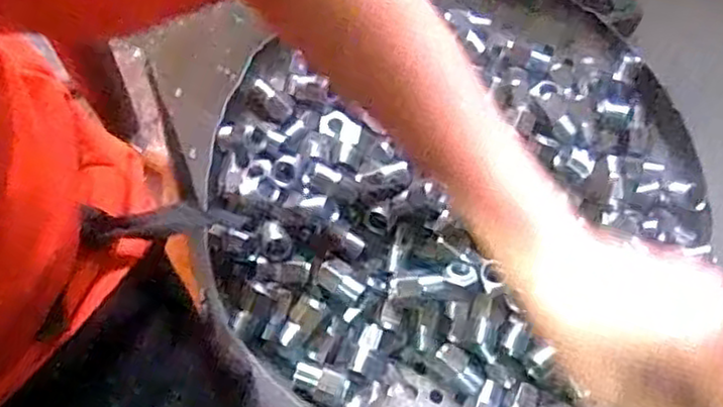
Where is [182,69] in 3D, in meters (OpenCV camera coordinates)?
(-0.264, -0.198, 1.043)

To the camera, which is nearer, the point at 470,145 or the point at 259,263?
the point at 470,145

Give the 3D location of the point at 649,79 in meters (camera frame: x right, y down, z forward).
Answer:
(0.238, -0.103, 0.593)

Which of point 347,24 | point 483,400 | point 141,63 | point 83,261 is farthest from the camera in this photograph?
point 141,63

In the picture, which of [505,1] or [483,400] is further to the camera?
[505,1]

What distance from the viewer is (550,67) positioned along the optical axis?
1.995ft

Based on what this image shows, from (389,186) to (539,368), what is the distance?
0.572 feet

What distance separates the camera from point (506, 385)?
1.772 ft

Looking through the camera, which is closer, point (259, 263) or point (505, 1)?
point (259, 263)

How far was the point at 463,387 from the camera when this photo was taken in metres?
0.539

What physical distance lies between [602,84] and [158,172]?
0.384m

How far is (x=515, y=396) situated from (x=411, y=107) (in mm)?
295

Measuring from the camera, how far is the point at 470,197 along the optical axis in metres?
0.333

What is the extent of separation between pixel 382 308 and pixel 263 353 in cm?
9.4

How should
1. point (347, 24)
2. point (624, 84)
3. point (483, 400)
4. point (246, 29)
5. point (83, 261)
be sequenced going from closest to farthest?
point (347, 24) < point (83, 261) < point (483, 400) < point (624, 84) < point (246, 29)

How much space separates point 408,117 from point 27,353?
0.267 meters

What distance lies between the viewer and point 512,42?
1.999 feet

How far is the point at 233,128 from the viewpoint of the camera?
0.567m

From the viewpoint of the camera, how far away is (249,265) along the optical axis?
531 millimetres

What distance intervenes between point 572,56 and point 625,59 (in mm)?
43

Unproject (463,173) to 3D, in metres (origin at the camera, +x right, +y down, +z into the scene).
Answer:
(0.047, -0.014, 0.331)

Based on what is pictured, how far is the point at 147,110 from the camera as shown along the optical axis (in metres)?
0.628

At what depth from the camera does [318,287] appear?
0.534 m
